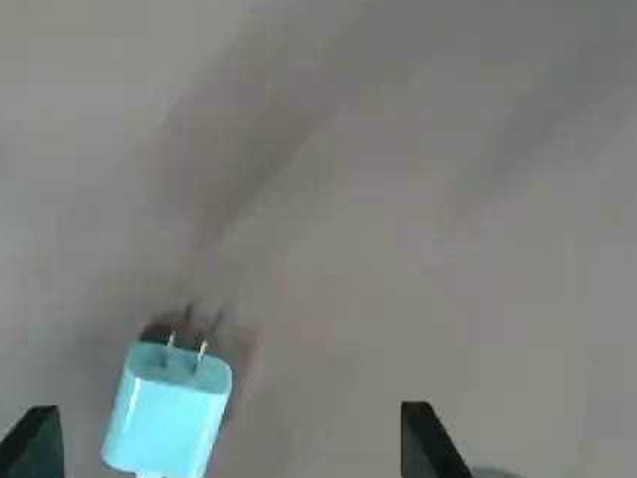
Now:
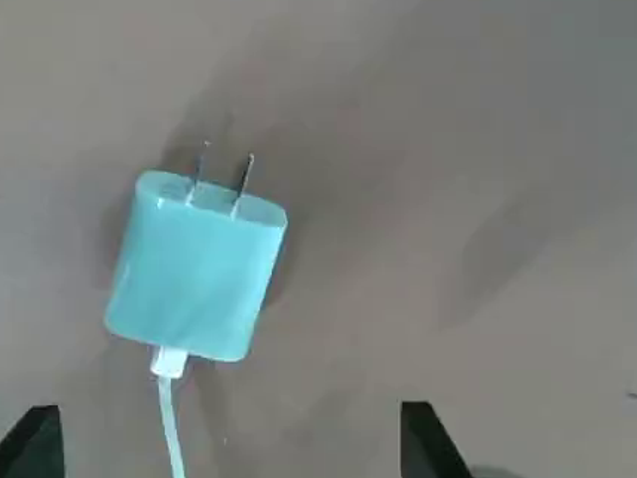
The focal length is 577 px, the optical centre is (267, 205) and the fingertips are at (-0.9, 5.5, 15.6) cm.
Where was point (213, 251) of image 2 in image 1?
[176, 414]
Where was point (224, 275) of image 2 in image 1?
[184, 431]
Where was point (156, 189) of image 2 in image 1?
[139, 366]
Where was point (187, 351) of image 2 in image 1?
[160, 475]
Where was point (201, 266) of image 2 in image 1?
[169, 423]
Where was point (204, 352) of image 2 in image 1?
[172, 476]
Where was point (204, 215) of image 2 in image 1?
[171, 390]
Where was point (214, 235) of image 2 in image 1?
[178, 403]
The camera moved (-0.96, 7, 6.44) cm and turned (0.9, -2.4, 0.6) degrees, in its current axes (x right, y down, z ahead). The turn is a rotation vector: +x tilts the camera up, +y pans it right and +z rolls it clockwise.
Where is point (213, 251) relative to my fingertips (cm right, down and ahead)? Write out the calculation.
Same point in image 1: (176, 414)
Lens distortion: small
With the camera's turn undone = (176, 414) rotated by (-0.9, 2.4, -0.6) degrees = (202, 424)
Parallax in y = 424 - 251 = 173 px
Pixels from centre = 424 - 205 = 219 px
Depth = (focal length * move down - pixels from centre * move ahead) / parallax = (577 * 7 - 219 * 6.44) / 173 = (4039 - 1410.36) / 173 = 2628.64 / 173 = 15.2 cm
Right of the camera = (x - centre x) * depth / focal length = (213 - 267) * 15.2 / 577 = -1.4 cm
Down from the camera = (y - centre y) * depth / focal length = (251 - 205) * 15.2 / 577 = 1.2 cm
Offset = (right, down, depth) - fingertips = (-1.4, 1.2, 15.2) - (-0.9, 5.5, 15.6) = (-0.5, -4.3, -0.4) cm
Between the fingers? no
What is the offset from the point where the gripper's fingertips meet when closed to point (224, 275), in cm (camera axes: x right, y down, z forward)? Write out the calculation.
Same point in image 1: (184, 431)
Lens distortion: small
With the camera's turn undone = (184, 431) rotated by (-0.9, 2.4, -0.6) degrees = (211, 441)
Parallax in y = 441 - 275 = 166 px
Pixels from centre = 441 - 205 = 236 px
Depth = (focal length * move down - pixels from centre * move ahead) / parallax = (577 * 7 - 236 * 6.44) / 166 = (4039 - 1519.84) / 166 = 2519.16 / 166 = 15.2 cm
Right of the camera = (x - centre x) * depth / focal length = (224 - 267) * 15.2 / 577 = -1.1 cm
Down from the camera = (y - centre y) * depth / focal length = (275 - 205) * 15.2 / 577 = 1.8 cm
Offset = (right, down, depth) - fingertips = (-1.1, 1.8, 15.2) - (-0.9, 5.5, 15.6) = (-0.2, -3.7, -0.4) cm
Between the fingers? no
